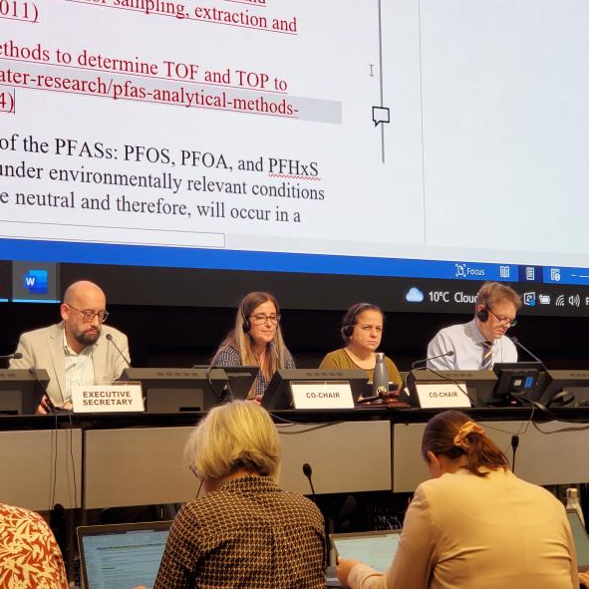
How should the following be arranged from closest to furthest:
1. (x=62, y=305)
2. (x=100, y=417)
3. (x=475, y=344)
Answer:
(x=100, y=417), (x=62, y=305), (x=475, y=344)

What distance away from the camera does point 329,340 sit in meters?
5.46

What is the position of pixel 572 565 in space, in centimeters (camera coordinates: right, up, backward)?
(63, -62, -236)

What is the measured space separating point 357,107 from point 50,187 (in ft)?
5.38

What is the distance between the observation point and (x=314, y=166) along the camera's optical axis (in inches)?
202

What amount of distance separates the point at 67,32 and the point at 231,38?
809 mm

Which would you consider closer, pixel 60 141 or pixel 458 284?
pixel 60 141

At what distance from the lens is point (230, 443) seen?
78.7 inches

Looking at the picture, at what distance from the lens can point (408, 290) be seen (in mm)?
5346

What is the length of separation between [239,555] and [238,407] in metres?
0.31

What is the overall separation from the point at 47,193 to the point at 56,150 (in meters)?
0.20

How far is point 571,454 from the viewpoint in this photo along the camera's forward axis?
11.9ft

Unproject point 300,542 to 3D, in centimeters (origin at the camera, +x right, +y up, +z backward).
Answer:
(1, -47, -196)

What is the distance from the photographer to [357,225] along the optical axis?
5.21 metres

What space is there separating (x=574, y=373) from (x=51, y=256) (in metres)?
2.29

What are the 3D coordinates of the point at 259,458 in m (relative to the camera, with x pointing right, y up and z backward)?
(-0.07, -0.32, -2.00)

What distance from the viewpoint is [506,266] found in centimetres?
555

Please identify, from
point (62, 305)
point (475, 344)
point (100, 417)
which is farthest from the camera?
point (475, 344)

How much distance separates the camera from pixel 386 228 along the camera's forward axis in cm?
529

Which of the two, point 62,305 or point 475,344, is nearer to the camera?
point 62,305

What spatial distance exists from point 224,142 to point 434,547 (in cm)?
304

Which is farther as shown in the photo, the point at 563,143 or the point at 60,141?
the point at 563,143

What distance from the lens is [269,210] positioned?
501 cm
